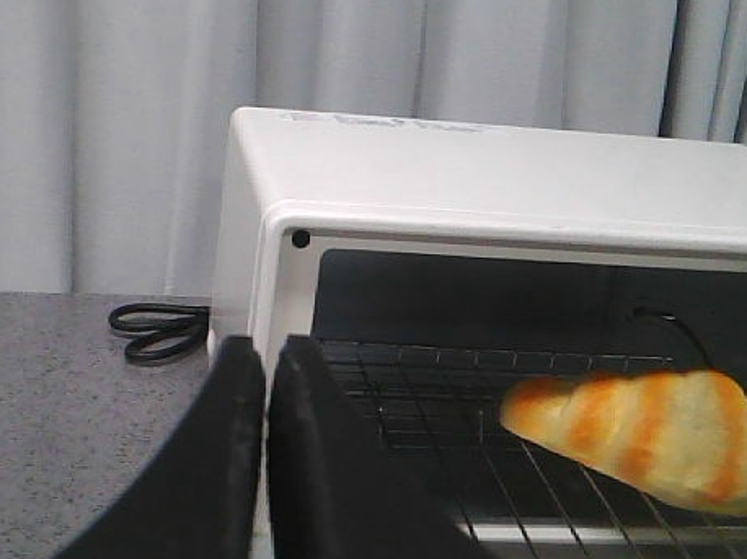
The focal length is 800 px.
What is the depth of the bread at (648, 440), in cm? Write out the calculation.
Actual size ~ 5.3 cm
Endpoints: (644, 488), (656, 372)
Apparent size = sqrt((656 - 644)**2 + (488 - 372)**2) = 117 px
Distance from the camera = focal length * actual size / apparent size = 800 * 5.3 / 117 = 36.2 cm
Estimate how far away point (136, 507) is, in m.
0.071
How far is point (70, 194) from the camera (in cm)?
68.2
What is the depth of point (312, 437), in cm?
8.3
